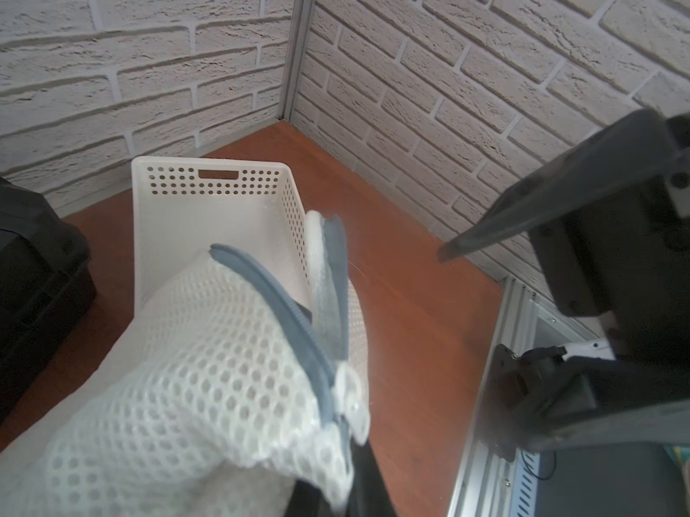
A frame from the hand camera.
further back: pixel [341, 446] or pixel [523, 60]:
pixel [523, 60]
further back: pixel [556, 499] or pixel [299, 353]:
pixel [556, 499]
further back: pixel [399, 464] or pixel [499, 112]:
pixel [499, 112]
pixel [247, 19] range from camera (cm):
56.6
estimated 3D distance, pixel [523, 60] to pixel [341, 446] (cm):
65.5
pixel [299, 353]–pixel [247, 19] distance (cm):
69.1
